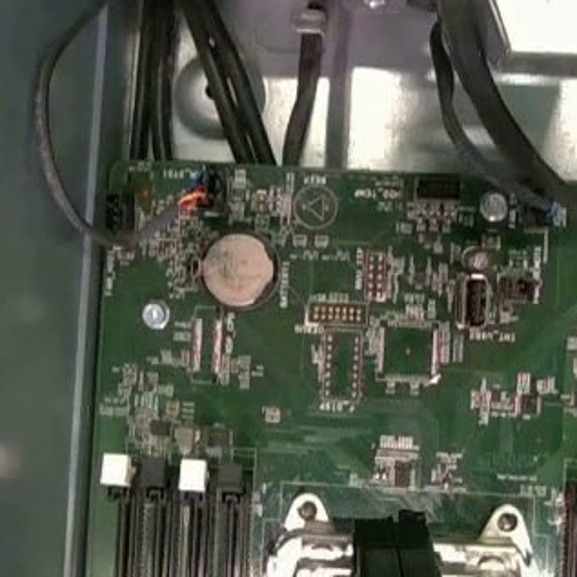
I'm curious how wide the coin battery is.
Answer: About 0.8 inches.
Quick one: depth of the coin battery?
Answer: It's about 7.9 inches away.
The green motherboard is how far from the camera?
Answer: Looks like 8.0 inches.
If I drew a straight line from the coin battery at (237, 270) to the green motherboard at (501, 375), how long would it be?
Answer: approx 3.1 inches
